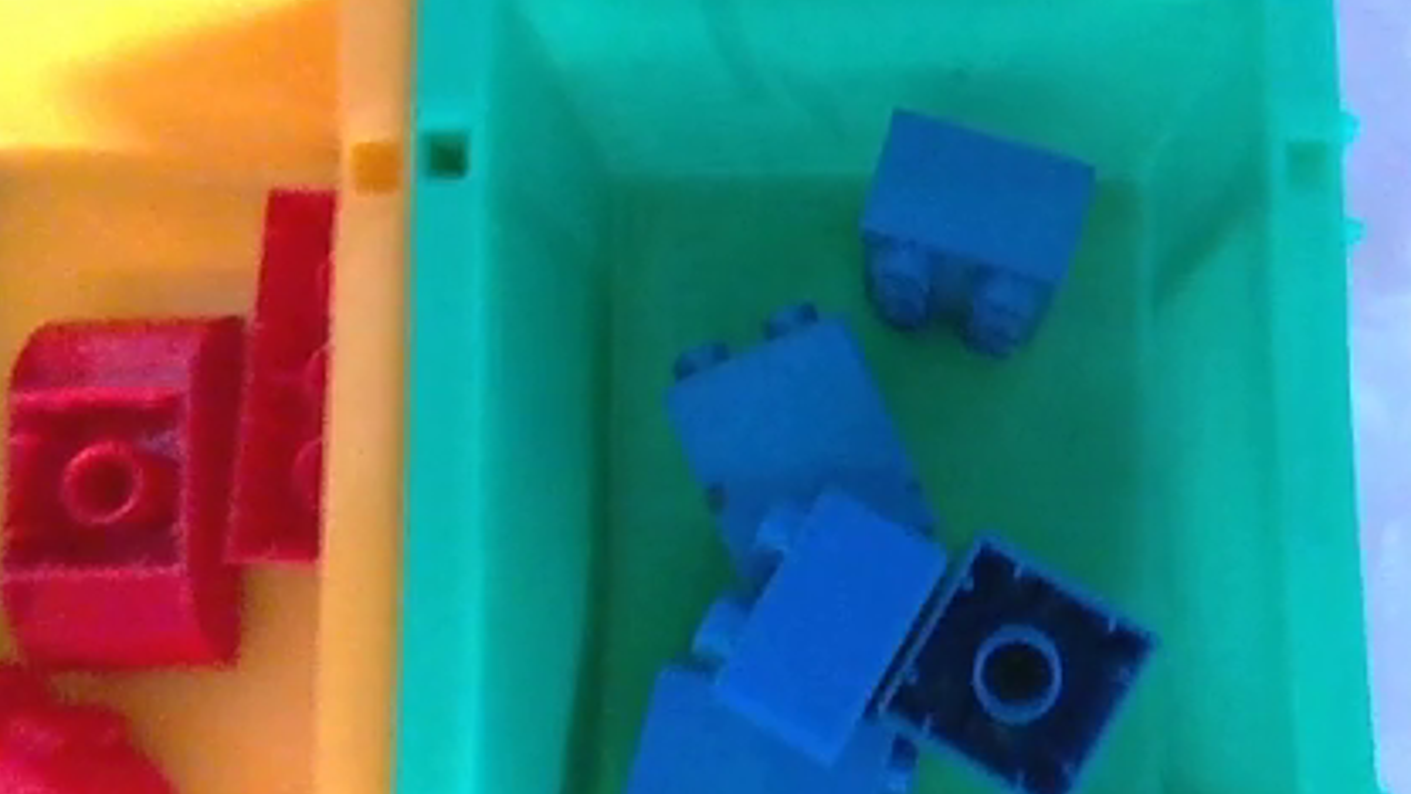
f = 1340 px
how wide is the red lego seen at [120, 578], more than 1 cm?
yes
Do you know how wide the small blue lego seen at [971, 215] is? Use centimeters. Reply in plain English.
Approximately 3.1 cm.
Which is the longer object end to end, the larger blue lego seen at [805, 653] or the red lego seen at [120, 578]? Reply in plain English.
The red lego, in real size.
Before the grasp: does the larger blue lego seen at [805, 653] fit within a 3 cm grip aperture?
yes
